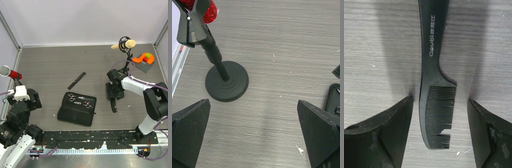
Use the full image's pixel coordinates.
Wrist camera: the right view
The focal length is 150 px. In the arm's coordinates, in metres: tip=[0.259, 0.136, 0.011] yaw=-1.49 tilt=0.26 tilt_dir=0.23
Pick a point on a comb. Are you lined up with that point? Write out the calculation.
Comb: at (433, 52)
Where the gripper would land: (439, 101)
Gap right in the image ≈ -0.004 m
Gap up in the image ≈ 0.052 m
Image right, in the arm's axes = (cos(yaw), sin(yaw)) = (cos(-1.49), sin(-1.49)) = (0.081, -0.997)
Image up, in the arm's axes = (-sin(yaw), cos(yaw)) = (0.997, 0.081)
Move = gap right * image right + gap up * image up = -0.004 * (0.081, -0.997) + 0.052 * (0.997, 0.081) = (0.052, 0.008) m
New position = tip + move = (0.259, 0.136) + (0.052, 0.008) = (0.311, 0.144) m
Length of the move = sqrt(0.052^2 + 0.008^2) = 0.053 m
Lined up (within 0.02 m)? 0.053 >= 0.02, so no
